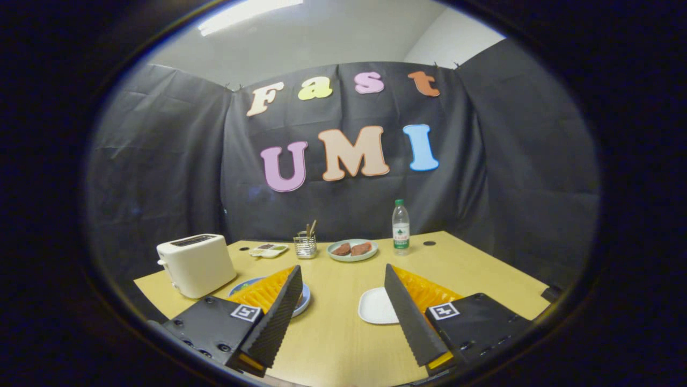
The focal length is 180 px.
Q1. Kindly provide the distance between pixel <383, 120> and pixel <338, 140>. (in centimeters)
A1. I'd say 29.2 cm.

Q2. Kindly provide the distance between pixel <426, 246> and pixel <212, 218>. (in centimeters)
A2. I'd say 122.3 cm.

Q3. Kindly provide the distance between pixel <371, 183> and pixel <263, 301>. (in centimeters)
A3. I'd say 87.7 cm.

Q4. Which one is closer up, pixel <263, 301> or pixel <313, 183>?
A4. Pixel <263, 301> is the nearer one.

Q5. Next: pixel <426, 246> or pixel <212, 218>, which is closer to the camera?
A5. Pixel <426, 246>.

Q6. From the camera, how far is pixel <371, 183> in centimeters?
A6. Pixel <371, 183> sits about 92.0 cm away.

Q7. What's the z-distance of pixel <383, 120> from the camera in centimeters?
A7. Estimated at 89.7 cm.

